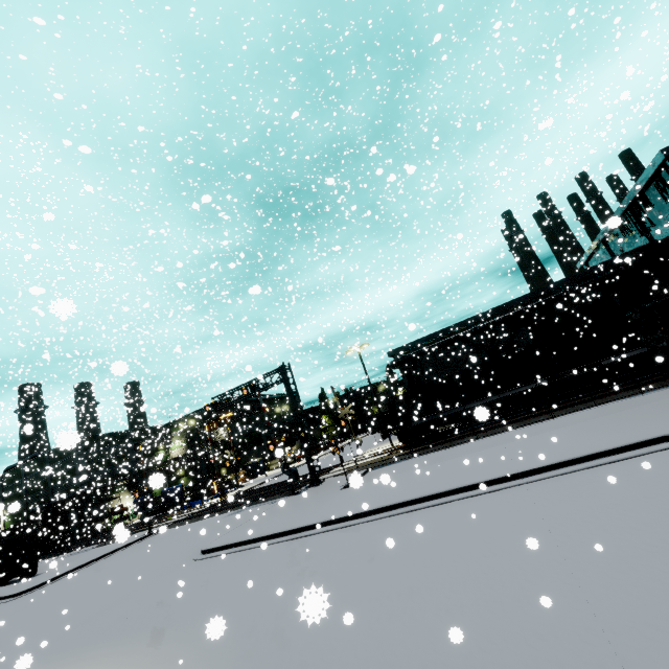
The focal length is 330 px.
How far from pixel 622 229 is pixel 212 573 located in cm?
5235

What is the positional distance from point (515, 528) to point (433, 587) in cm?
258

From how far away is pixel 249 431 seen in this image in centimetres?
6400

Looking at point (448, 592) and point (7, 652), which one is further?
point (7, 652)

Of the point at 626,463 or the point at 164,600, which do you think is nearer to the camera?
the point at 626,463

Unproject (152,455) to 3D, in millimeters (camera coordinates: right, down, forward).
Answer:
(-34048, 22536, 62438)

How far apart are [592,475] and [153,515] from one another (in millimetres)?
60441

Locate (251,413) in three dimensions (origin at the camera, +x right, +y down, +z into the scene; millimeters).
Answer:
(-9223, 8759, 37125)

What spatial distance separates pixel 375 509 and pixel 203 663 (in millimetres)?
6940

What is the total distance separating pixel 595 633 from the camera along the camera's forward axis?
4.13 metres

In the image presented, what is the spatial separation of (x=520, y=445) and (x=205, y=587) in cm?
1295

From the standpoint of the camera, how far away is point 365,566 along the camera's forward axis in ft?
27.2

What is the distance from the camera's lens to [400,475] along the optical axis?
1662cm

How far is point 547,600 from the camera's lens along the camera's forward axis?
2.90 m

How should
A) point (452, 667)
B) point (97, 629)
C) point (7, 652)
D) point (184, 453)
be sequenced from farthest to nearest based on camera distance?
point (184, 453), point (7, 652), point (97, 629), point (452, 667)

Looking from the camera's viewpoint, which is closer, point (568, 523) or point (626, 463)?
point (568, 523)

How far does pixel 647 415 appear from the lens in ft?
39.6

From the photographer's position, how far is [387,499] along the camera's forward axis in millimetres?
12898

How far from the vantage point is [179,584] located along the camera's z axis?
1117cm

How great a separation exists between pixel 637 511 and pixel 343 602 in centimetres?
611

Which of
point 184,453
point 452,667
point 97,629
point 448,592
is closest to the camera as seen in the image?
point 452,667

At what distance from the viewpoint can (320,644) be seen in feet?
19.0

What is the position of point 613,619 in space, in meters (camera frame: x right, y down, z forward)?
(3.53, 3.61, 4.24)
